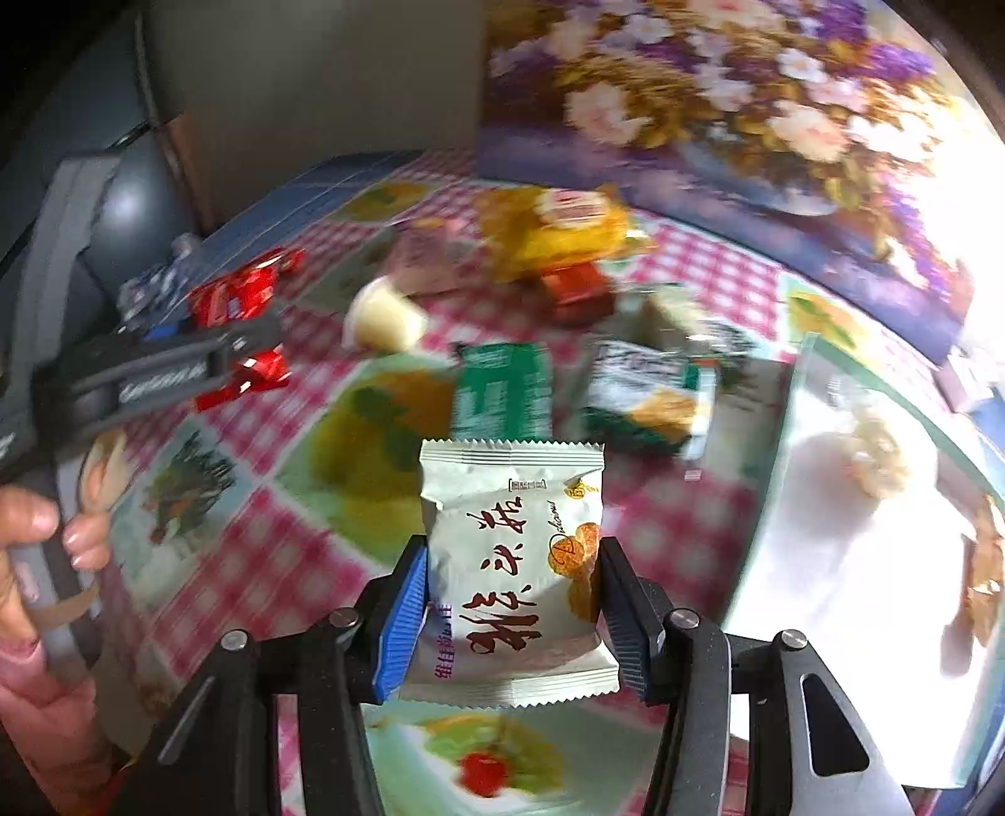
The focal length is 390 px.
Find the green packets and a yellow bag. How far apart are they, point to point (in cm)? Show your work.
Green packets: pixel (502, 391), depth ≈ 18.4 cm
Yellow bag: pixel (558, 231), depth ≈ 20.4 cm
Difference across the image ≈ 10.6 cm
Depth difference = 20.4 − 18.4 = 2.0 cm
Distance = √(difference across the image² + depth difference²) = √(10.6² + 2.0²) = 10.8 cm
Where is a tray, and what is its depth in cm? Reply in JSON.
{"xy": [835, 502], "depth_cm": 16.0}
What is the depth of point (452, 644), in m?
0.10
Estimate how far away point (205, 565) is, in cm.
16.7
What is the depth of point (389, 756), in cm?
11.9
